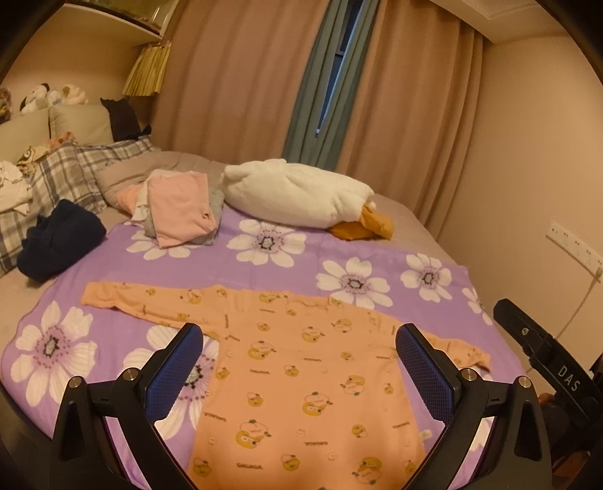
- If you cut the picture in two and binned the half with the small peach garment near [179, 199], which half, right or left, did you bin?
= left
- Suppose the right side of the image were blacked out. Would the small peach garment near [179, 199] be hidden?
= no
